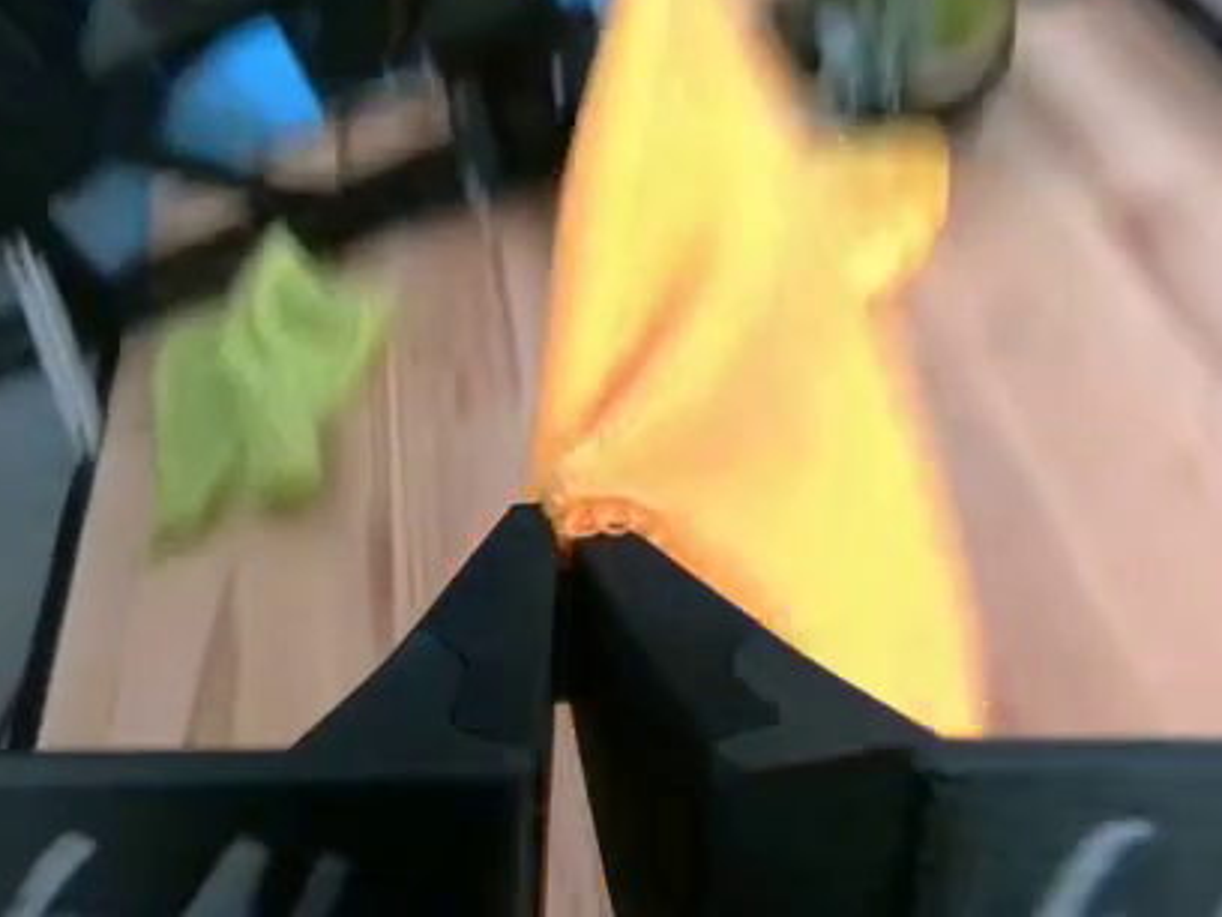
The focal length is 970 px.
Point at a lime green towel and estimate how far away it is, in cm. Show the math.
Location: (259, 361)
Edges: (190, 539), (307, 253)
Size in the image = √((307 − 190)² + (539 − 253)²) = 309 px
True size ≈ 19.4 cm
Depth = focal length × true size / size in the image = 970 × 19.4 / 309 = 60.9 cm
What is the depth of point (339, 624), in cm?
51.8
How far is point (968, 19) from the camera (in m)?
0.51
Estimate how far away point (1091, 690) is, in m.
0.37
